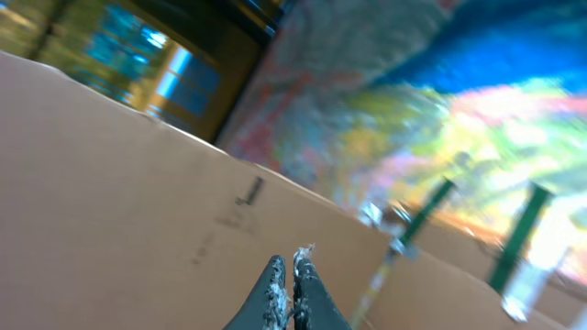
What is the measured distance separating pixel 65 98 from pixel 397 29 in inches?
59.75

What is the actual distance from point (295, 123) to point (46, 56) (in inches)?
84.78

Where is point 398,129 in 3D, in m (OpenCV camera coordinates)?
(0.452, -0.156, 1.292)

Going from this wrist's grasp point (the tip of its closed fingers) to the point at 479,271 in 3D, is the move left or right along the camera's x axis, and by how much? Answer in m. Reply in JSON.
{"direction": "right", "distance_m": 0.541}

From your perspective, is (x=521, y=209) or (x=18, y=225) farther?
(x=521, y=209)

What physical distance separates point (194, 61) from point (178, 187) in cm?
266.8

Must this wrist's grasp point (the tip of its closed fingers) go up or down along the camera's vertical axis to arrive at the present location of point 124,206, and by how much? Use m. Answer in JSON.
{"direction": "down", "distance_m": 0.039}

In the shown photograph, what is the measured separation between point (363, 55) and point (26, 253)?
1.625 metres

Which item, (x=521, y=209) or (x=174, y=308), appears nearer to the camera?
(x=174, y=308)

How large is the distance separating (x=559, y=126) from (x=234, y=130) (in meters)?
2.145

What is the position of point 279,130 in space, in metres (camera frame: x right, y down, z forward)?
(-0.102, -0.237, 2.025)

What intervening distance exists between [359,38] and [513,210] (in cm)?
126.6

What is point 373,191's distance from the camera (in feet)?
4.152

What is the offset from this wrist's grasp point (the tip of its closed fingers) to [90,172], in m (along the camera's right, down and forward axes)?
(-0.330, -0.022, 0.384)

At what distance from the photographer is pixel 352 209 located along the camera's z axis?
1.308 m

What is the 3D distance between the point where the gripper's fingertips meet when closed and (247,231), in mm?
609

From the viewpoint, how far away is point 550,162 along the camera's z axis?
84.3cm

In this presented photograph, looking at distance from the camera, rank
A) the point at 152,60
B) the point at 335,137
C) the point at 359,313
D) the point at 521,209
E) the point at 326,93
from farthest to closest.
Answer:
the point at 152,60 → the point at 326,93 → the point at 335,137 → the point at 359,313 → the point at 521,209

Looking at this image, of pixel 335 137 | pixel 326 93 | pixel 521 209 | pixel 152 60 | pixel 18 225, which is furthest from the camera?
pixel 152 60

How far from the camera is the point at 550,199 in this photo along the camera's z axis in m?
0.813

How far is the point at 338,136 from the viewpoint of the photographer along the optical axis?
1.565 m

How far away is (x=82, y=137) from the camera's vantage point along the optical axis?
46.2 centimetres

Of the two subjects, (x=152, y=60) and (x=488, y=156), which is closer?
(x=488, y=156)

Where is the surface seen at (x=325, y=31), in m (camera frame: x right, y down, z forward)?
(0.213, -0.928, 2.056)

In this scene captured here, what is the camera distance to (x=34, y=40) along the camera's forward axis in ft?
7.634

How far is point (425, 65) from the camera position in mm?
1313

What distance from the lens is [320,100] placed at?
1.808 metres
